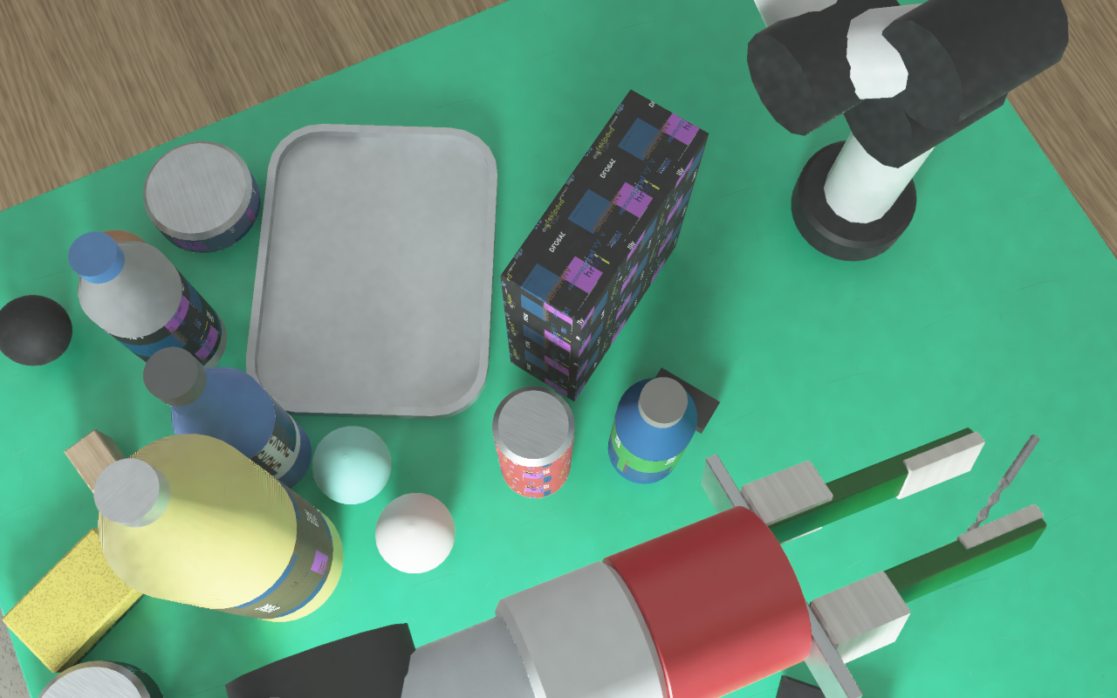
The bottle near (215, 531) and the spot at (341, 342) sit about 31.3 centimetres from each other.
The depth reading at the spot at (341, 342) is 84.5 centimetres.
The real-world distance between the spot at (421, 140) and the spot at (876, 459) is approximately 44.3 centimetres.
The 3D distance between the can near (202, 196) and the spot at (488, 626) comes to 54.8 centimetres.
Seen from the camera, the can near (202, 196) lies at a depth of 84.5 centimetres.
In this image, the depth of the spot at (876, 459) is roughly 82.5 centimetres.
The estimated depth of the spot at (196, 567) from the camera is 55.0 centimetres.
